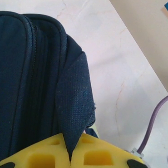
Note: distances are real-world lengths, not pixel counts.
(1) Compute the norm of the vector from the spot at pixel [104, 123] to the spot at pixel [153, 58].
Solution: 0.409 m
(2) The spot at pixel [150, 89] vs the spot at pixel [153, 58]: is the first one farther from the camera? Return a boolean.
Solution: false
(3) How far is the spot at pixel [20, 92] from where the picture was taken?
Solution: 0.116 m
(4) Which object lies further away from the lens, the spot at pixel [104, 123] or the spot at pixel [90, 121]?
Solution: the spot at pixel [104, 123]
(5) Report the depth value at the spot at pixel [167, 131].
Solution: 0.575 m
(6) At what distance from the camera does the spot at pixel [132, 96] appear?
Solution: 0.544 m
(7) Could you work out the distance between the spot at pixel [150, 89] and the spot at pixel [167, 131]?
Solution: 0.138 m
